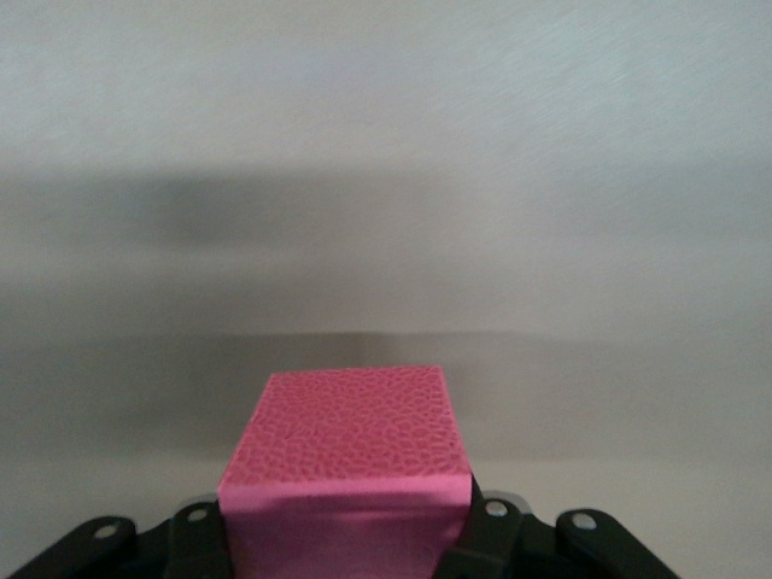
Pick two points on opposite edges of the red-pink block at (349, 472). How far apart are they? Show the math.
Actual size ≈ 5.9 cm
Edges: (224, 472), (471, 472)
Size in the image = 471 - 224 = 247 px
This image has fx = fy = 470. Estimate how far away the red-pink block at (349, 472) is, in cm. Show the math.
Depth = focal length · actual size / size in the image = 470 · 5.9 / 247 = 11.2 cm
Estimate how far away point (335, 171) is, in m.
0.195
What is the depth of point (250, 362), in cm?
21.9
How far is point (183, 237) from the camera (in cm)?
20.4
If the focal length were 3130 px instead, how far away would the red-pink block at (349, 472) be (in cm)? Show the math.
Depth = focal length · actual size / size in the image = 3130 · 5.9 / 247 = 74.8 cm
